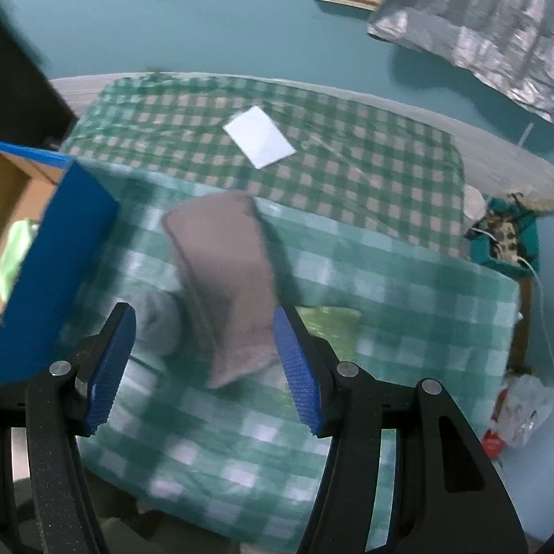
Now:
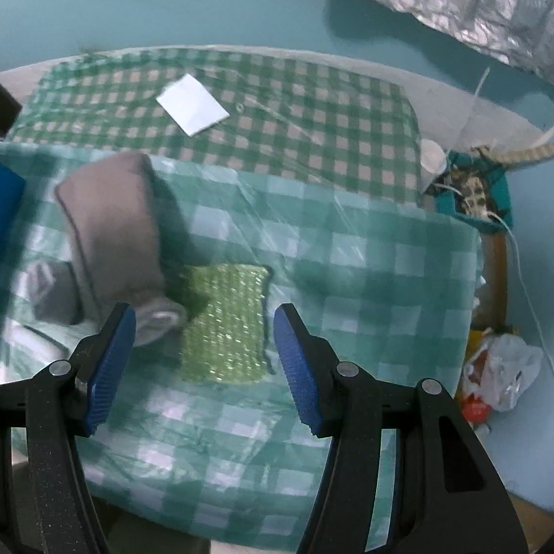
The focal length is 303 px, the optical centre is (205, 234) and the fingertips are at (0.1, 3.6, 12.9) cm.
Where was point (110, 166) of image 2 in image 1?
[222, 205]
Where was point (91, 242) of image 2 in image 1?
[206, 278]
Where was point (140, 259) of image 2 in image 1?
[260, 301]
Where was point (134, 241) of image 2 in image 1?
[252, 282]
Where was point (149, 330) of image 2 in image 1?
[259, 363]
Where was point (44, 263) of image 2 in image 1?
[153, 294]
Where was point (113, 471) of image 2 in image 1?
[193, 489]
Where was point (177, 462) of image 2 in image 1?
[259, 480]
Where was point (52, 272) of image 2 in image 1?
[162, 303]
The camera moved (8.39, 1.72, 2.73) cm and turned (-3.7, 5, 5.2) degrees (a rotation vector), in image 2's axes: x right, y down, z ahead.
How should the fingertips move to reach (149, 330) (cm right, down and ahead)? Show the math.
Same point in image 1: (259, 363)
Lens distortion: too large to triangulate
Depth ≈ 24.9 cm
Right of the camera ≈ -4.8 cm
Down from the camera ≈ 8.4 cm
Offset = (right, down, depth) - fingertips = (-4.8, 8.4, 24.9) - (0.1, 3.6, 12.9) = (-4.9, 4.8, 12.0) cm
Would closing now pinch that exact spot? no
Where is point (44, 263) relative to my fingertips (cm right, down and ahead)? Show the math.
Same point in image 1: (153, 294)
Lens distortion: too large to triangulate
Depth ≈ 26.0 cm
Right of the camera ≈ -15.4 cm
Down from the camera ≈ 2.8 cm
Offset = (right, down, depth) - fingertips = (-15.4, 2.8, 26.0) - (0.1, 3.6, 12.9) = (-15.5, -0.8, 13.1) cm
Would closing now pinch that exact spot? no
